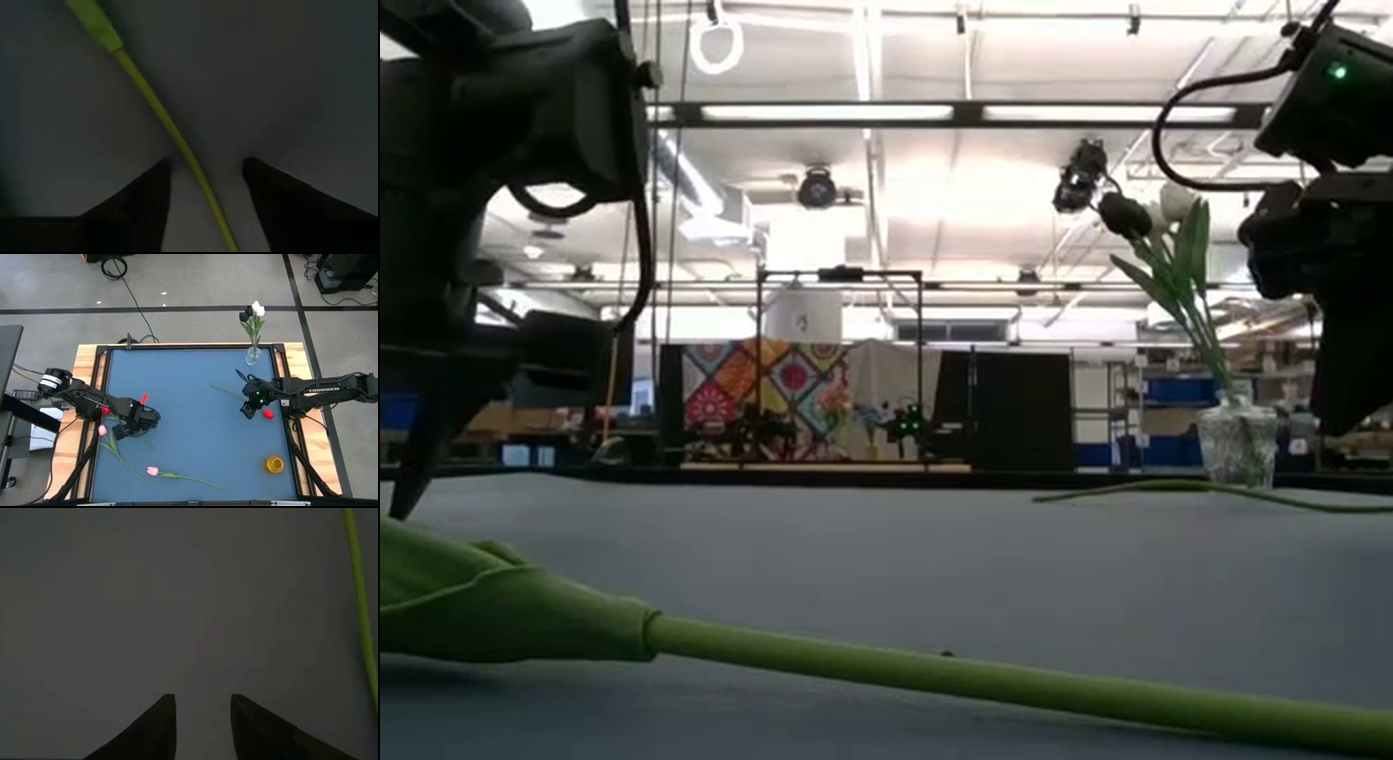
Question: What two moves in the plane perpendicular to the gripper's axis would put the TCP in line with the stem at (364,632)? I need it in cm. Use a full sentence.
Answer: The lateral and vertical move bringing the gripper in line with the stem at (364,632) is 7.7 cm right and 2.3 cm up.

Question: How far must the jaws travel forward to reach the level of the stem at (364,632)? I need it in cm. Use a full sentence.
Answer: The fingertips would come level with the stem at (364,632) after a forward move of 2.7 cm.

